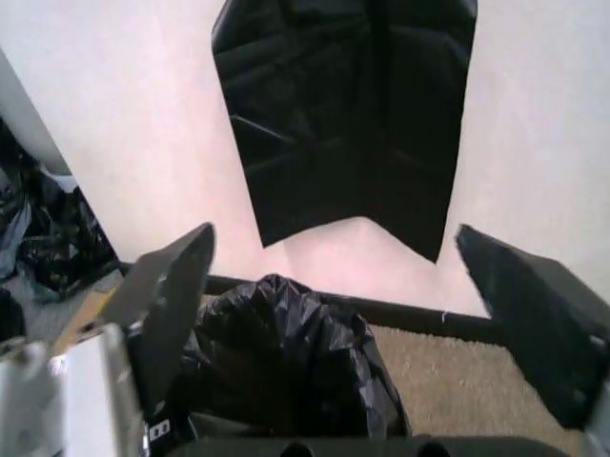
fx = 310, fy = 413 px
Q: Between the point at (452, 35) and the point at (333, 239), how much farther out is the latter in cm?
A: 26.6
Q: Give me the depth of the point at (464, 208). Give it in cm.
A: 45.1
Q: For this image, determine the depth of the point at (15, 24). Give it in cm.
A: 50.7
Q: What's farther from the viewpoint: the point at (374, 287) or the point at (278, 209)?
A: point at (374, 287)
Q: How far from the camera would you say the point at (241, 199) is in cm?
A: 57.0
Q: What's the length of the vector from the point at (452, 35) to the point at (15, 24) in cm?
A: 66.4
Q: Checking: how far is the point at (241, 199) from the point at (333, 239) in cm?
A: 17.7
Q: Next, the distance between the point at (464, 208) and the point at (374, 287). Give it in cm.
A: 20.5
